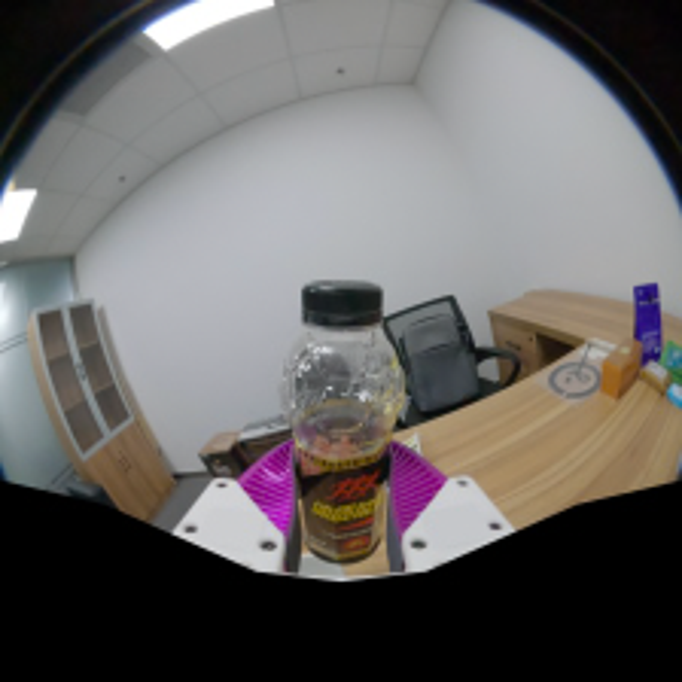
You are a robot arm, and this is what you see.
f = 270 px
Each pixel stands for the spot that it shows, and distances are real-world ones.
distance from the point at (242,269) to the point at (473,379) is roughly 150 centimetres
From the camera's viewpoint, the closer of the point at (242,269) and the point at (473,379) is the point at (473,379).
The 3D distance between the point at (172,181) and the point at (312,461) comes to 229 centimetres.
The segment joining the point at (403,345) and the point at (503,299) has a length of 101 centimetres.
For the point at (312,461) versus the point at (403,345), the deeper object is the point at (403,345).
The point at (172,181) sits 146 centimetres from the camera.
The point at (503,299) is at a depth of 163 centimetres.
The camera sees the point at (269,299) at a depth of 165 centimetres.
